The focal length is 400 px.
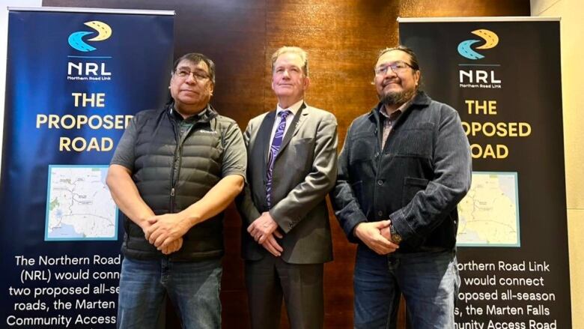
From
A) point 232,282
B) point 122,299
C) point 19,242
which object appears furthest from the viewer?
point 232,282

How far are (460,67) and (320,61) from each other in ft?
3.23

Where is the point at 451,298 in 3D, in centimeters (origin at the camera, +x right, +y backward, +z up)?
(68, -168, -57)

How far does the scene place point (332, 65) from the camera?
118 inches

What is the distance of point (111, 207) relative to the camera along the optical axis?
96.3 inches

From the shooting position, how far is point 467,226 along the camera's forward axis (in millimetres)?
2537

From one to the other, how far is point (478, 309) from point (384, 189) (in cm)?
132

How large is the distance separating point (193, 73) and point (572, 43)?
2550 millimetres

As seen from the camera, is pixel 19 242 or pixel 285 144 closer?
pixel 285 144

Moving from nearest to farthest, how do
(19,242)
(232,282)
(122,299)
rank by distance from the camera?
(122,299) < (19,242) < (232,282)

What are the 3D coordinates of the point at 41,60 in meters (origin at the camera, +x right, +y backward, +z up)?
(-1.56, -2.47, 0.65)

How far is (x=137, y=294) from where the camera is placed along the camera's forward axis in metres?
1.77

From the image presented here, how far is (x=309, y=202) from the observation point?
1.85 metres

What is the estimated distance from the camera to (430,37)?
8.57 ft

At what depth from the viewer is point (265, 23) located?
3.00m

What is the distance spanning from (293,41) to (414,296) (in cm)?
205

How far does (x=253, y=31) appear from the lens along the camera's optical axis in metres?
2.99

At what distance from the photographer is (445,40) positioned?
8.57 ft

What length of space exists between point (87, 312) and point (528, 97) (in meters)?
3.07

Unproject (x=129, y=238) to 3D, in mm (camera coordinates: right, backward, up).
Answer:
(-743, -1815, -340)

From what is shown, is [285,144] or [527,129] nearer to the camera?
[285,144]

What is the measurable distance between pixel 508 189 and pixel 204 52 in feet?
7.56

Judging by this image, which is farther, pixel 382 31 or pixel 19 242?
pixel 382 31
